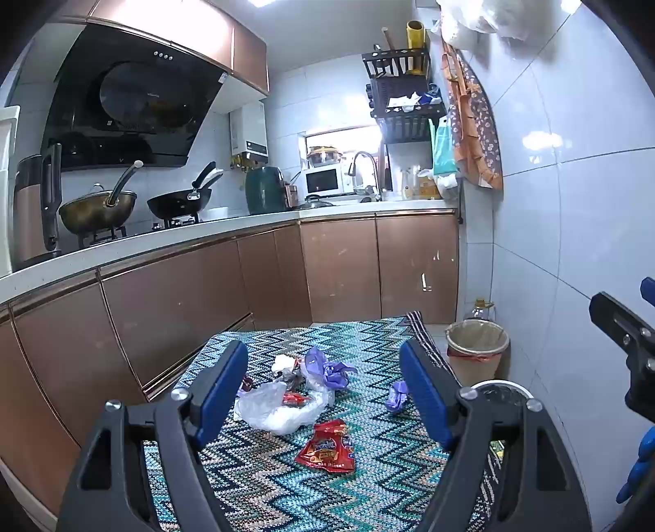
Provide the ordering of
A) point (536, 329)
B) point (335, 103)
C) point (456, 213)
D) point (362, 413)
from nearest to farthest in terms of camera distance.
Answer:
point (362, 413) < point (536, 329) < point (456, 213) < point (335, 103)

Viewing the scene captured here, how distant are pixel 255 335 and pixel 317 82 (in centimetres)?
211.6

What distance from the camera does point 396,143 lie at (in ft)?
5.472

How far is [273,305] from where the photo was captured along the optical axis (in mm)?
1181

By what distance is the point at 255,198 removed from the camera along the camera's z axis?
150.7cm

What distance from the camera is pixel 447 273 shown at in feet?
4.197

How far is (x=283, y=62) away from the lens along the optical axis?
1.561 m

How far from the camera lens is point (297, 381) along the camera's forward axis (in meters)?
0.449

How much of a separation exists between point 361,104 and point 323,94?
346mm

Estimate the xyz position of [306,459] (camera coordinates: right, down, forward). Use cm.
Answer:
(-2.4, 25.4, 27.8)

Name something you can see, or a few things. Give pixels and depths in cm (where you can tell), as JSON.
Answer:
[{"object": "red snack wrapper", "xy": [328, 448], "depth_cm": 28.1}, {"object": "purple bag", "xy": [328, 368], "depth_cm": 42.8}, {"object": "small purple wad", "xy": [396, 396], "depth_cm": 36.3}, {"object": "clear plastic bag", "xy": [278, 409]}, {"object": "zigzag cloth", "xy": [262, 483], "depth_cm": 23.9}]

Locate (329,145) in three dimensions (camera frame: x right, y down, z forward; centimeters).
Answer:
(5.1, -109.4, 192.0)

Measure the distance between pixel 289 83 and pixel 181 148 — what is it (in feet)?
4.315

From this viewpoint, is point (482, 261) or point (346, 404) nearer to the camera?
point (346, 404)

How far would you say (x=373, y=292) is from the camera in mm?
1445

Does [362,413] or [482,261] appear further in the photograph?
[482,261]

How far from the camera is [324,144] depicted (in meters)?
1.928

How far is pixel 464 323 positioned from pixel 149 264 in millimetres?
1179
